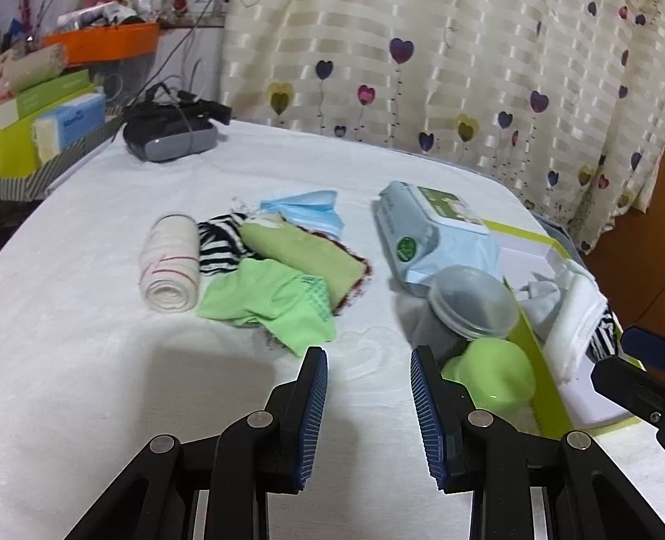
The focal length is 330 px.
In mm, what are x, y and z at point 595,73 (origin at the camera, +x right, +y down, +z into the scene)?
(722, -563, 585)

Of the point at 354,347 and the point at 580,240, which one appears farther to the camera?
the point at 580,240

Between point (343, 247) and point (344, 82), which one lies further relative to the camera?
point (344, 82)

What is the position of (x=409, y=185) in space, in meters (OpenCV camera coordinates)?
(0.082, -0.091, 0.343)

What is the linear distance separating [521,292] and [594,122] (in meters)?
0.856

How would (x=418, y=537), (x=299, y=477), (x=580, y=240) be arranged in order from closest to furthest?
(x=299, y=477)
(x=418, y=537)
(x=580, y=240)

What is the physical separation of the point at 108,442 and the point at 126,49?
733 mm

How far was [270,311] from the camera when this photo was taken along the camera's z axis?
8.18 inches

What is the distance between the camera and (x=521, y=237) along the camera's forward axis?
38.7 cm

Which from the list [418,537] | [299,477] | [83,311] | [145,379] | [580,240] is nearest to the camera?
[299,477]

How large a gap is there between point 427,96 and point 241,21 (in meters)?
0.438

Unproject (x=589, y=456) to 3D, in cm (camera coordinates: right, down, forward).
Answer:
(5.8, 4.4, 5.0)

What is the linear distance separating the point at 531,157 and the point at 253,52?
2.667 ft

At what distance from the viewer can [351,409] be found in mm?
201

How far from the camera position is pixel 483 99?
0.686m

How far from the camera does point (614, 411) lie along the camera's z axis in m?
0.211

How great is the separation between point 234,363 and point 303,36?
2.133 feet

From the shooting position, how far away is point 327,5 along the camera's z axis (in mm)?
523

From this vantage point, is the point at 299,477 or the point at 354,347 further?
the point at 354,347

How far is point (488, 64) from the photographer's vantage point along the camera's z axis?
24.58 inches

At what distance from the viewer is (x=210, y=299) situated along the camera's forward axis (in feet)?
0.800

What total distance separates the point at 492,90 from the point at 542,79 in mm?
196

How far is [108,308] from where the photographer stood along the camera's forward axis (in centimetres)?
21.7
